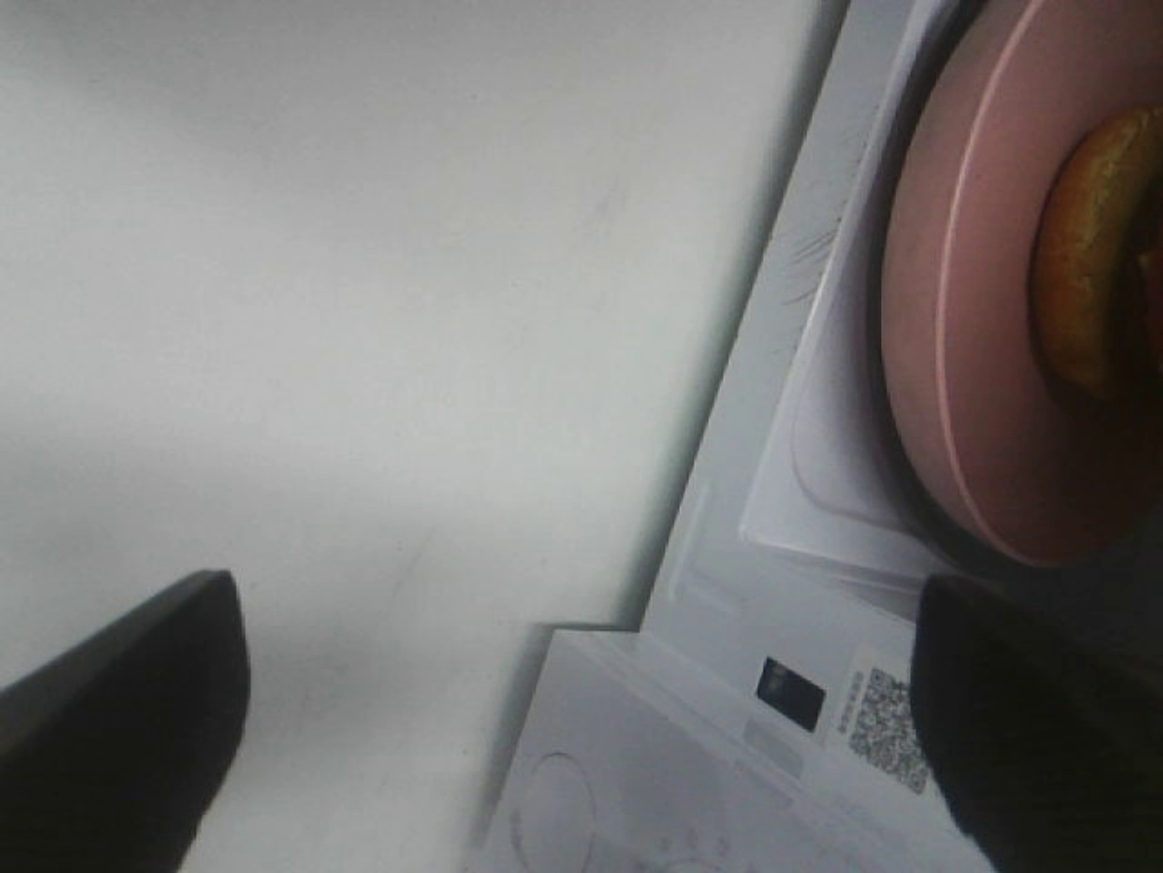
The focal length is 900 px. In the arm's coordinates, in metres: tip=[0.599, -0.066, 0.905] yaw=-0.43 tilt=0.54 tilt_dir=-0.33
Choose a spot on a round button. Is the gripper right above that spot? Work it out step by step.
Round button: pixel (555, 819)
Where the gripper would land: (281, 366)
Offset right in the picture ≈ 0.055 m
Offset up in the picture ≈ -0.135 m
Picture right, in the arm's axes = (cos(yaw), sin(yaw)) = (cos(-0.43), sin(-0.43)) = (0.909, -0.417)
Picture up, in the arm's axes = (-sin(yaw), cos(yaw)) = (0.417, 0.909)
Move = offset right × picture right + offset up × picture up = 0.055 × (0.909, -0.417) + (-0.135) × (0.417, 0.909) = (-0.006, -0.146) m
Goal = tip + move = (0.599, -0.066) + (-0.006, -0.146) = (0.593, -0.212) m
Length of the move = √((-0.006)² + (-0.146)²) = 0.146 m
Lined up (within 0.02 m)? 0.146 ≥ 0.02, so no
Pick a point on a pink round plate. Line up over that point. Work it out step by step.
Pink round plate: pixel (1043, 473)
Where the gripper would land: (281, 366)
Offset right in the picture ≈ 0.256 m
Offset up in the picture ≈ -0.061 m
Picture right, in the arm's axes = (cos(yaw), sin(yaw)) = (cos(-0.43), sin(-0.43)) = (0.909, -0.417)
Picture up, in the arm's axes = (-sin(yaw), cos(yaw)) = (0.417, 0.909)
Move = offset right × picture right + offset up × picture up = 0.256 × (0.909, -0.417) + (-0.061) × (0.417, 0.909) = (0.207, -0.162) m
Goal = tip + move = (0.599, -0.066) + (0.207, -0.162) = (0.806, -0.228) m
Length of the move = √(0.207² + (-0.162)²) = 0.263 m
Lined up before moving (within 0.02 m)? 0.263 ≥ 0.02, so no
